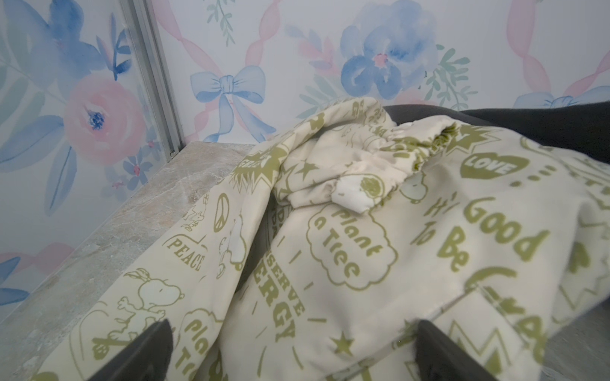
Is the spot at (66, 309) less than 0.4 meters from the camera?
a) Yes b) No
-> a
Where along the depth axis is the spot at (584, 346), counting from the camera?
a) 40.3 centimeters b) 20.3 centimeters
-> b
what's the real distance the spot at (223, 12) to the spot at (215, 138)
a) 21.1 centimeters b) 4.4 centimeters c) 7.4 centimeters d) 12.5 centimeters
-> a
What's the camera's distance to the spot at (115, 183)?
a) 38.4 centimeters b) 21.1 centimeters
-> a
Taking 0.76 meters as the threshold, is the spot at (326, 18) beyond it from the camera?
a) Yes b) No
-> b
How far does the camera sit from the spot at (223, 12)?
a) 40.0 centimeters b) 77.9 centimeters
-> a
